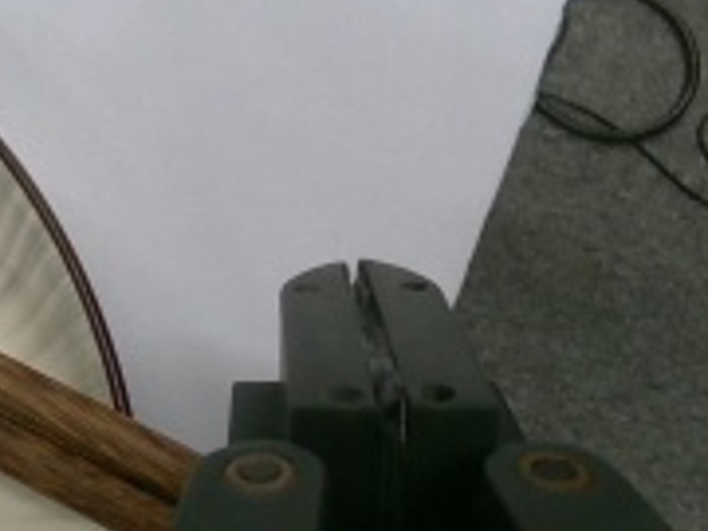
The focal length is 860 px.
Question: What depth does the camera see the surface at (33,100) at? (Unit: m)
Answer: around 0.157 m

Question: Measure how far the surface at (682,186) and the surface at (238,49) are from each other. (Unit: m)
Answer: around 0.779 m

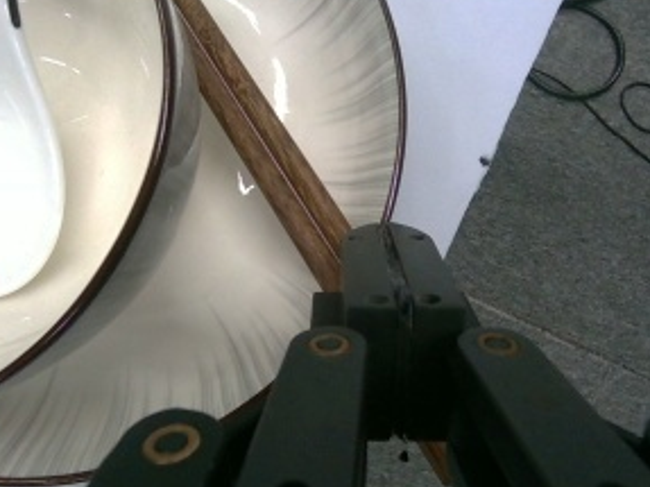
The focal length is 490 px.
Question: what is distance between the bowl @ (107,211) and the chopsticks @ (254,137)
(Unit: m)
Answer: around 0.046 m

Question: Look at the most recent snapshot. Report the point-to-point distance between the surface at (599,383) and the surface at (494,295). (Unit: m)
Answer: around 0.216 m

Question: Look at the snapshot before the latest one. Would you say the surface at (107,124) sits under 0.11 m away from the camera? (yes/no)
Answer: no

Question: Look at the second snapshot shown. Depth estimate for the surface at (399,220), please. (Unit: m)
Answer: around 0.157 m

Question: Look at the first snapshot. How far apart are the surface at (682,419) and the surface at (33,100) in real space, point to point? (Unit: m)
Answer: around 0.775 m

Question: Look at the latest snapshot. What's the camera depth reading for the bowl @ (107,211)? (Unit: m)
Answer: around 0.130 m

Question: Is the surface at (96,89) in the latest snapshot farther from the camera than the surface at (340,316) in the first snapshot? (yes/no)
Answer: yes

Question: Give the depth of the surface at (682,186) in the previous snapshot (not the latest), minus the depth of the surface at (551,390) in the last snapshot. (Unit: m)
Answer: 0.804 m

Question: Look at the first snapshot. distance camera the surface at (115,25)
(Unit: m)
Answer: around 0.162 m

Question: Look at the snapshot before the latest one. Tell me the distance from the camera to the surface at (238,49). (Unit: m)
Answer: around 0.164 m

